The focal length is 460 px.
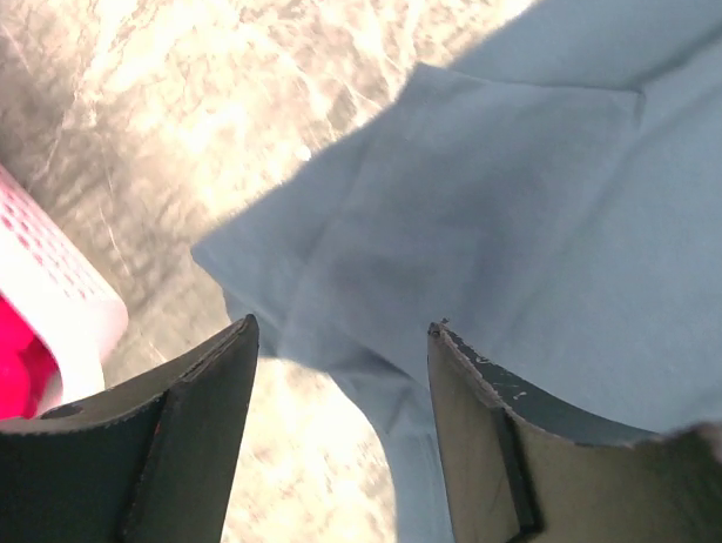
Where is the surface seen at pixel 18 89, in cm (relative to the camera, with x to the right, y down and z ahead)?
(-18.9, -10.0, 25.2)

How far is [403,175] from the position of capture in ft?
0.824

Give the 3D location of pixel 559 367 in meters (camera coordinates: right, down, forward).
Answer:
(0.114, 0.055, 0.263)

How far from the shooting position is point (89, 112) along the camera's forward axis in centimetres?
25.2

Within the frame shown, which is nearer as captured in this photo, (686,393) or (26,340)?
(26,340)

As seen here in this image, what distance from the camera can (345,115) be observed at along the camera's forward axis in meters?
0.248

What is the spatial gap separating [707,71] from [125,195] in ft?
1.050

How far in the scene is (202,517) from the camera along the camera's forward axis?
0.099m

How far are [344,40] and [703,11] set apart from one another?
0.184 meters

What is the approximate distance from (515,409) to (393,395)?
0.196 m

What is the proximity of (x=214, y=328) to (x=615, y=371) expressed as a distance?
23.4 centimetres

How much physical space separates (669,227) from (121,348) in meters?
0.320

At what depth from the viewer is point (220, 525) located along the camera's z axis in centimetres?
11.3

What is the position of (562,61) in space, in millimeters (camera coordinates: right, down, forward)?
(106, -110, 240)

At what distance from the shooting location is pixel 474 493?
0.087 m

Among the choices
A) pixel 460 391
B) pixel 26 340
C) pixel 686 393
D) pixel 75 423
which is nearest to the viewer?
pixel 75 423

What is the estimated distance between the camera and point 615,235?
0.252m

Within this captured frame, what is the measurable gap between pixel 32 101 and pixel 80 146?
35 millimetres

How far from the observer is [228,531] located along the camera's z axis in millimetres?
287

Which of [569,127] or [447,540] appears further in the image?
[447,540]

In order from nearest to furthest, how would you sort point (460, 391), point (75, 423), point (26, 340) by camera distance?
point (75, 423) < point (460, 391) < point (26, 340)

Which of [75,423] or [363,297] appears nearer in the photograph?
[75,423]

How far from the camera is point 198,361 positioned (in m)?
0.104
